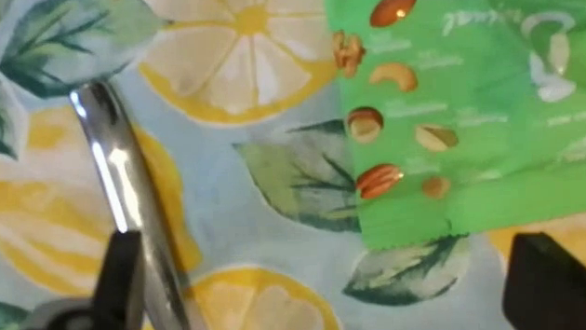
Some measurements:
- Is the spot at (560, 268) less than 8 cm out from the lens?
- no
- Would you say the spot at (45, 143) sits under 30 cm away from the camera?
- yes
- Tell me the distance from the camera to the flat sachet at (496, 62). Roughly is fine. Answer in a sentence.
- Relative to the camera, the flat sachet at (496, 62) sits at a depth of 20 cm.
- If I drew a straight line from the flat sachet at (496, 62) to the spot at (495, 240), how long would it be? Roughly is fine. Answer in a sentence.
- The actual distance between the flat sachet at (496, 62) and the spot at (495, 240) is close to 6 cm.
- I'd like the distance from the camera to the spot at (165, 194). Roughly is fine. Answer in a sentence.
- The camera is separated from the spot at (165, 194) by 23 cm.
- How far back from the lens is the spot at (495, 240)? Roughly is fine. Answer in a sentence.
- Measured from the camera, the spot at (495, 240) is 22 cm away.
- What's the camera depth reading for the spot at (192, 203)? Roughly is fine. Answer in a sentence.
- The estimated depth of the spot at (192, 203) from the camera is 23 cm.
